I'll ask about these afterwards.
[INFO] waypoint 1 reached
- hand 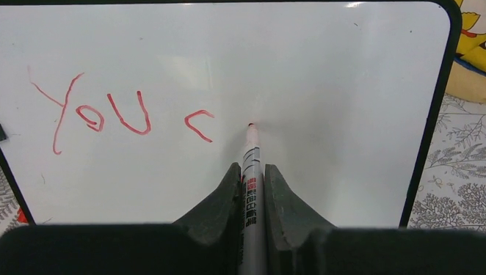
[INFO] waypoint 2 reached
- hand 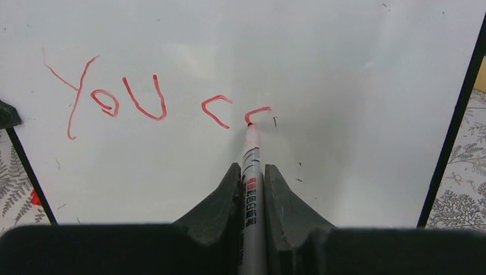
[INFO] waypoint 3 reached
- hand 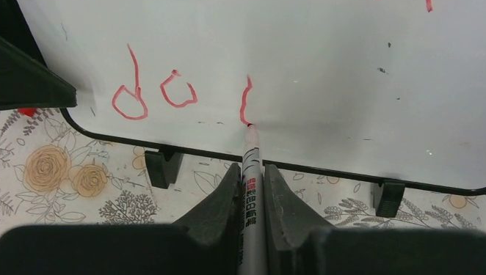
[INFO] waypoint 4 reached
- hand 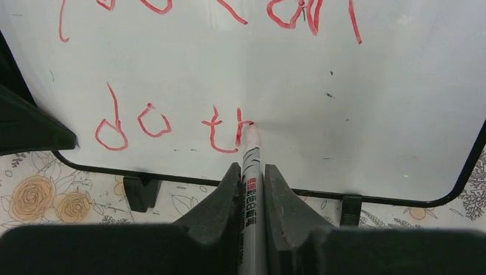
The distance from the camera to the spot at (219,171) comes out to 23.3 centimetres.
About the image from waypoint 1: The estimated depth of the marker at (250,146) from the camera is 17.1 centimetres.
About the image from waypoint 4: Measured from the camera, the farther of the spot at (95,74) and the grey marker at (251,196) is the spot at (95,74).
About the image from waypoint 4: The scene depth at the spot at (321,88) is 18.2 centimetres.
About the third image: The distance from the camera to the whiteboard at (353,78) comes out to 16.6 centimetres.
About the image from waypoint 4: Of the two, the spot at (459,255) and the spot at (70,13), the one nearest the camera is the spot at (459,255).
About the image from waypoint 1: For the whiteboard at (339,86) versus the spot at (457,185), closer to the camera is the whiteboard at (339,86).
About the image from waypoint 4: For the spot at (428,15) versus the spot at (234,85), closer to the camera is the spot at (428,15).
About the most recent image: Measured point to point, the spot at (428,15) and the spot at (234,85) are 10.8 centimetres apart.
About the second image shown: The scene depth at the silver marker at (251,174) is 13.6 centimetres.
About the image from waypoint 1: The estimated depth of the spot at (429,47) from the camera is 16.6 centimetres.
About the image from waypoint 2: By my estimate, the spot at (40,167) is 24.6 centimetres from the camera.
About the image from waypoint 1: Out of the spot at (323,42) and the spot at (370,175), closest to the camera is the spot at (323,42).
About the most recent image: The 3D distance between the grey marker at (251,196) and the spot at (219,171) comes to 11.5 centimetres.
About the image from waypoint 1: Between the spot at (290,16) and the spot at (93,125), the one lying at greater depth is the spot at (93,125).
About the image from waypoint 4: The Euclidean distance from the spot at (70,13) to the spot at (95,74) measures 3.8 centimetres.
